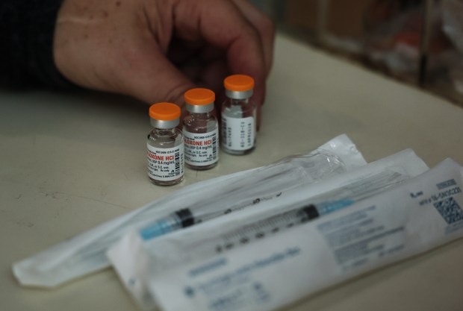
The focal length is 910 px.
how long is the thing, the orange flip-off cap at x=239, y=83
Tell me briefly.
Taking its longest dimension, the orange flip-off cap at x=239, y=83 measures about 0.014 metres.
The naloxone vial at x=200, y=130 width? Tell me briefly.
The breadth of the naloxone vial at x=200, y=130 is about 0.017 metres.
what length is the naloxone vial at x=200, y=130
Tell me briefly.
The maximum extent of the naloxone vial at x=200, y=130 is roughly 0.038 metres.
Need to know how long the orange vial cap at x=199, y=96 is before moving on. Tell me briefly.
The span of the orange vial cap at x=199, y=96 along its longest direction is 0.014 metres.
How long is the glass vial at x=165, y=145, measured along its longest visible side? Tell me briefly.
The length of the glass vial at x=165, y=145 is about 0.038 metres.
